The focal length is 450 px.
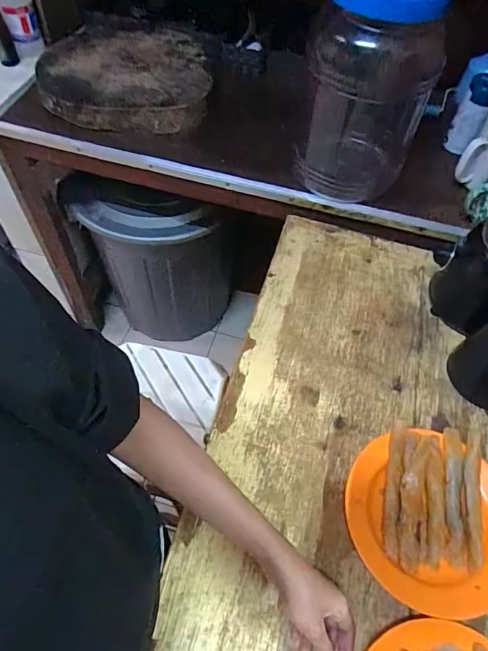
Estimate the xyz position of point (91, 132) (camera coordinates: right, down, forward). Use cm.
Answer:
(-31.3, -39.5, 91.9)

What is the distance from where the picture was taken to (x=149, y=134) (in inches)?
35.61

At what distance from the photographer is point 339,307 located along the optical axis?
0.751 metres

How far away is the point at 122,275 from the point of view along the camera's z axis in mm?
1260

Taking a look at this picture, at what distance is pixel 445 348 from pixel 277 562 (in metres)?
0.453

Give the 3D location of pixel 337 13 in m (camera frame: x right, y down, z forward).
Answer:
(0.134, -0.447, 0.643)

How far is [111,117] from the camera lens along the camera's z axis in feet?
2.908

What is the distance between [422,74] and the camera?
68.2 cm

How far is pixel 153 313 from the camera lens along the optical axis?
52.21 inches

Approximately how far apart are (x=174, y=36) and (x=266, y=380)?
826mm

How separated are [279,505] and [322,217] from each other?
0.529 m

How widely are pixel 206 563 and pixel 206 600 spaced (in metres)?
0.038

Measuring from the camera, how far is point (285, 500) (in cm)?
57.9

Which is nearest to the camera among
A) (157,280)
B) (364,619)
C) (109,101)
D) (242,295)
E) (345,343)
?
(364,619)

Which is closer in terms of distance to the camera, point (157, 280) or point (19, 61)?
point (19, 61)

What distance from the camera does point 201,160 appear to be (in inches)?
35.07

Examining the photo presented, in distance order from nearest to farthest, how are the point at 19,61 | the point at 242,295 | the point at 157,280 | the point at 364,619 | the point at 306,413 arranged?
the point at 364,619, the point at 306,413, the point at 19,61, the point at 157,280, the point at 242,295

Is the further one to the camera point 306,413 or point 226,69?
point 226,69

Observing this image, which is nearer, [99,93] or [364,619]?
[364,619]

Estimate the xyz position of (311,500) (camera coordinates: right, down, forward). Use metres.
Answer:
(0.088, 0.227, 0.582)

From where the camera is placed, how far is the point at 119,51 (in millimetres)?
971

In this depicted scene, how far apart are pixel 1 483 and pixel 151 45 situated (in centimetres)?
105.4

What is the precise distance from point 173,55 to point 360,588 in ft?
3.489
